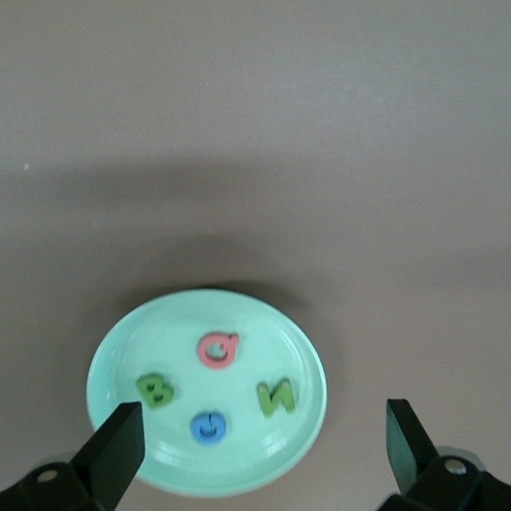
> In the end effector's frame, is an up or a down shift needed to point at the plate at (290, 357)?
You'd move down.
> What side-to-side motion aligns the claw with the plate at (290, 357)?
For the plate at (290, 357): 0.4 inches right.
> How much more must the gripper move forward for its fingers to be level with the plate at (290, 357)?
Roughly 7.5 inches.
